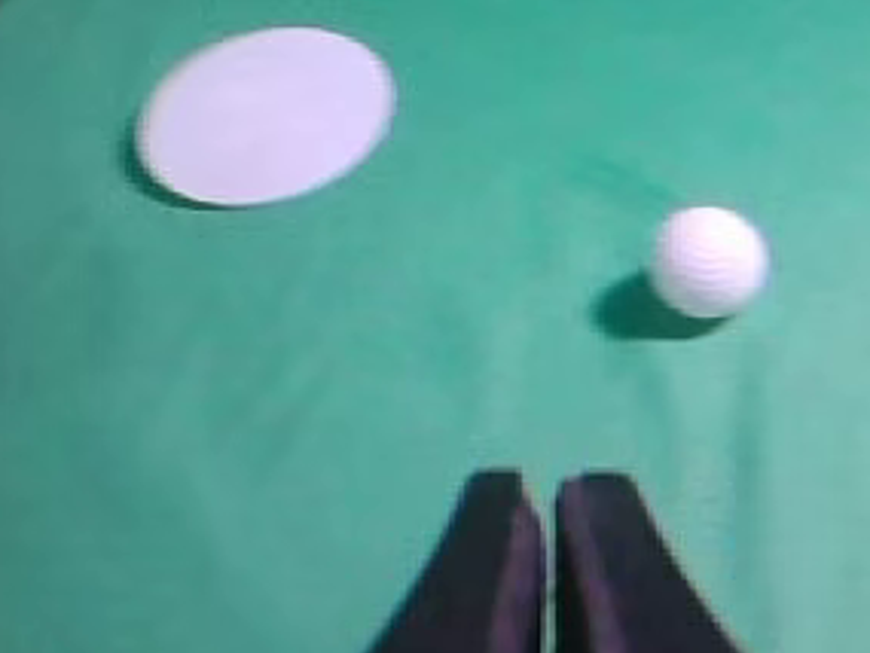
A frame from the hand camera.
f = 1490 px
The way the dimpled white ball at (712,263) must go, vertically in the frame, to land at the round white plate at (267,114) is up.
Which way the round white plate at (267,114) moves to reach the dimpled white ball at (712,263), left or right in the image: right.
